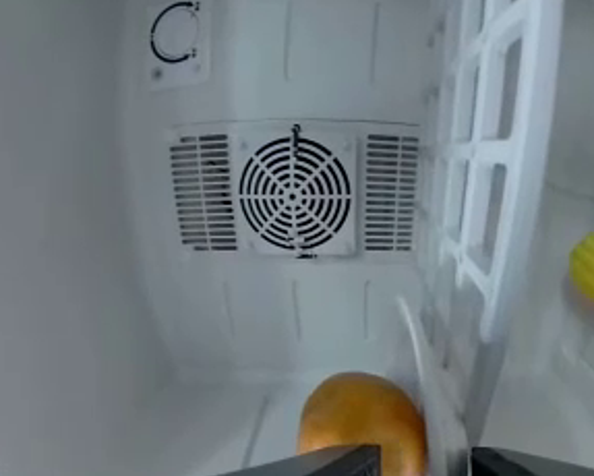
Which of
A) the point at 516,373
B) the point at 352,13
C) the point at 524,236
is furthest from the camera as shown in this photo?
the point at 516,373

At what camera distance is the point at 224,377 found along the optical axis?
11.17 inches

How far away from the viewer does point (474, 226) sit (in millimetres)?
96

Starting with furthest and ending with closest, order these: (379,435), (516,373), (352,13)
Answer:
1. (516,373)
2. (352,13)
3. (379,435)

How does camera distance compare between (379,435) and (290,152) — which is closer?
(379,435)

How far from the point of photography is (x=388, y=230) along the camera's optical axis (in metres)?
0.227

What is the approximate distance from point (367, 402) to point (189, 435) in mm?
182

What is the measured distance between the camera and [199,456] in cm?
21.3

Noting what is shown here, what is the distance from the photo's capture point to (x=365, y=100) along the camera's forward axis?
0.209m

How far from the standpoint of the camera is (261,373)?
0.915 feet

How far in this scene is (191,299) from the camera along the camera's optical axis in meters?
0.272

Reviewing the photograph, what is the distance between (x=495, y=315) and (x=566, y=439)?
0.210 metres

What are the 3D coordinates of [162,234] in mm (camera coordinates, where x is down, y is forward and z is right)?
(-4, 262, -107)

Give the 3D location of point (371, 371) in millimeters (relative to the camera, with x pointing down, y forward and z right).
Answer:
(120, 261, 62)

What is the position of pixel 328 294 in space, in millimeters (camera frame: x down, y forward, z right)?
(45, 251, 23)

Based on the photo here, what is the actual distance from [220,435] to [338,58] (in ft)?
0.940

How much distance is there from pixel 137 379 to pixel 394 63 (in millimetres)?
289

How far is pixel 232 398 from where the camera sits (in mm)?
267

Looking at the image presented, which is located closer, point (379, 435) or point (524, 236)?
point (524, 236)

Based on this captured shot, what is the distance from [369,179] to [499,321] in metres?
0.164

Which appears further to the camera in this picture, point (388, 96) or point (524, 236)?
point (388, 96)

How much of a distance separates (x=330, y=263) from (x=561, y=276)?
0.201 meters

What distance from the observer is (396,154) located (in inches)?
8.39
